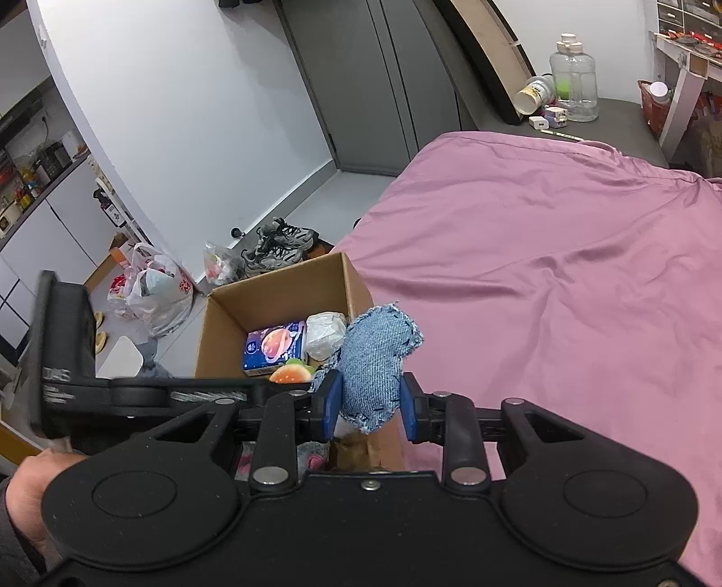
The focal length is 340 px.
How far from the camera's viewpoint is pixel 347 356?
0.470 feet

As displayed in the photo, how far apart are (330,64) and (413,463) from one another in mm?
1481

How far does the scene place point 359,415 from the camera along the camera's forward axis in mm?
131

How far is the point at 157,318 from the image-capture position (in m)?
1.11

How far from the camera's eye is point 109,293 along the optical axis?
4.125ft

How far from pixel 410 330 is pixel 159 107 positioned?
4.098ft

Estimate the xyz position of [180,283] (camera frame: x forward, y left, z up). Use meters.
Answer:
(1.165, 0.736, 0.056)

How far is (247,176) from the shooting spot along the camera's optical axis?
127.9 cm

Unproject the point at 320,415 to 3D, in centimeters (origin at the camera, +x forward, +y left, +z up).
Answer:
(9.7, 1.5, -3.5)

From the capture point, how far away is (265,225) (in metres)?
1.27

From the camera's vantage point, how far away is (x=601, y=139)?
558 mm

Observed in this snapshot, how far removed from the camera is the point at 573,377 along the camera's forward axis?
25.9 centimetres

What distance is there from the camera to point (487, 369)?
0.30 metres

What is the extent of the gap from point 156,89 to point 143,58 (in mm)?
139

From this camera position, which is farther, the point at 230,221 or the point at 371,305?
the point at 230,221

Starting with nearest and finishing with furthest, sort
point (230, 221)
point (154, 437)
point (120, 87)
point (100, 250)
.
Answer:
point (154, 437), point (120, 87), point (230, 221), point (100, 250)

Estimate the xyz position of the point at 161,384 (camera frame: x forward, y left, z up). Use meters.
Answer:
(0.130, 0.096, -0.039)

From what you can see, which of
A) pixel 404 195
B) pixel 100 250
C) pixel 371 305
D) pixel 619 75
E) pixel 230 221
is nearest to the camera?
pixel 371 305

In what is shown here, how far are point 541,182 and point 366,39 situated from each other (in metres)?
1.03

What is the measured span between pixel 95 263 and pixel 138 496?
8.177ft

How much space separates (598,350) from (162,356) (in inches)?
52.75

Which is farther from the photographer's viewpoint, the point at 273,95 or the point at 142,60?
the point at 273,95

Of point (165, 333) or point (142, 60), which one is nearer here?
point (142, 60)
